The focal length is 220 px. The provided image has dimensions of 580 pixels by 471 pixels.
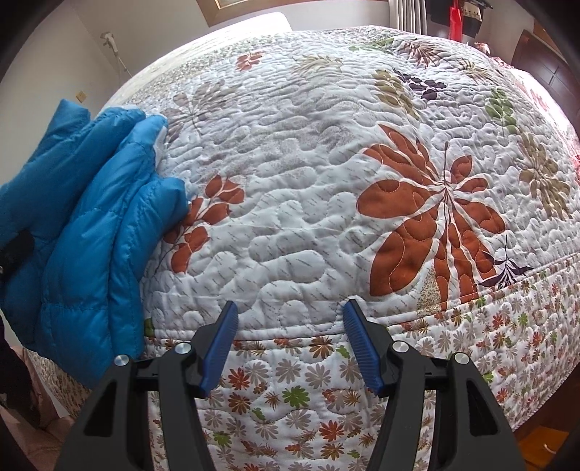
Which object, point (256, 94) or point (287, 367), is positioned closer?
point (287, 367)

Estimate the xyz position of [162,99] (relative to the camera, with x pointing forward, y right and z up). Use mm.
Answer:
(305, -243, 283)

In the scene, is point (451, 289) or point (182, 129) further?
point (182, 129)

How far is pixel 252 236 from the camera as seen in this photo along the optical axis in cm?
14.0

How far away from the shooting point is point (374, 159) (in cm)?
14.0

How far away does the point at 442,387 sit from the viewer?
0.057 metres

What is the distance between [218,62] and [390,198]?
44.3cm

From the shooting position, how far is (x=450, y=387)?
0.166 feet

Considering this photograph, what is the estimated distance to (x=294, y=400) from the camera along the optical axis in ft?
0.329

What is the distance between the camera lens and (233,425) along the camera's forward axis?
9.7cm

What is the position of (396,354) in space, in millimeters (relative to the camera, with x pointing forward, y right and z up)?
(69, 39, -40)

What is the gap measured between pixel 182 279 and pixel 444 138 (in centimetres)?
28.1

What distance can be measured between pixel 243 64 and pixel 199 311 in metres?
0.376

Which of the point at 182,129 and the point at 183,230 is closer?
the point at 183,230

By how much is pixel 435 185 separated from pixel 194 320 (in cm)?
21.4

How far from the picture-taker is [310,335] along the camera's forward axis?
115mm

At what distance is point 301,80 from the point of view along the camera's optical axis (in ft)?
0.656
